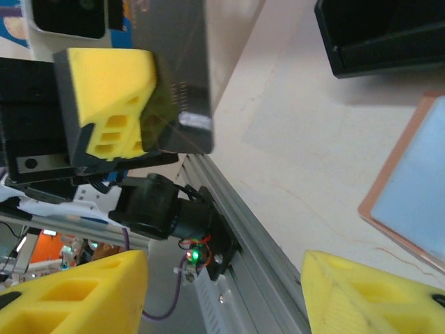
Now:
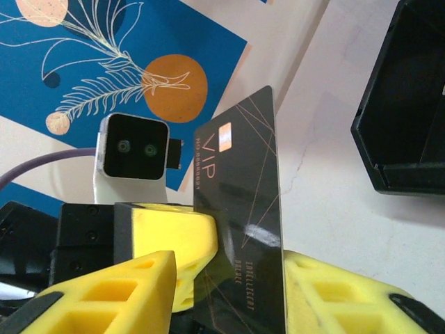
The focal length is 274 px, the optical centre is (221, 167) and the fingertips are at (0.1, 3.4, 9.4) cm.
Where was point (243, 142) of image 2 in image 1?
out of view
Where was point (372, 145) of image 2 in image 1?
[333, 25]
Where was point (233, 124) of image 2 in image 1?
out of view
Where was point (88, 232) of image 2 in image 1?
[31, 89]
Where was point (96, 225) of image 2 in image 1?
[38, 83]
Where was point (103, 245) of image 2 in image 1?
[50, 103]
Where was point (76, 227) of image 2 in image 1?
[16, 83]
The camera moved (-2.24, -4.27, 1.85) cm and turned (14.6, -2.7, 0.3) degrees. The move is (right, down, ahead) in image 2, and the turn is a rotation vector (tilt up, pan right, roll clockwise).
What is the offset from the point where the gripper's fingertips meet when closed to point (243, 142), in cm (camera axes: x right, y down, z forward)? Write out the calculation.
Same point in image 1: out of view, so can't triangulate
Estimated depth ≈ 10.2 cm
Right of the camera = (x - centre x) * depth / focal length = (243 - 221) * 10.2 / 274 = 0.8 cm
Down from the camera = (y - centre y) * depth / focal length = (142 - 167) * 10.2 / 274 = -0.9 cm
Offset = (right, down, depth) - fingertips = (0.8, -0.9, 10.2) - (0.1, 3.4, 9.4) = (0.7, -4.3, 0.8) cm
Between the fingers? no
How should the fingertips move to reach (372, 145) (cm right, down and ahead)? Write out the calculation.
Same point in image 1: (333, 25)
Lens distortion: small
With the camera's turn undone = (333, 25) rotated by (-14.6, 2.7, -0.3) degrees = (337, 102)
Shift in y = 102 - 145 = -43 px
Pixels from centre = 102 - 167 = -65 px
Depth = (focal length * move down - pixels from centre * move ahead) / shift = (274 * (-4.27) - (-65) * 1.85) / (-43) = (-1169.98 - (-120.25)) / (-43) = -1049.73 / (-43) = 24.4 cm
Right of the camera ≈ 13.6 cm
Down from the camera ≈ -2.0 cm
Offset = (right, down, depth) - fingertips = (13.6, -2.0, 24.4) - (0.1, 3.4, 9.4) = (13.5, -5.4, 15.0) cm
Between the fingers? no
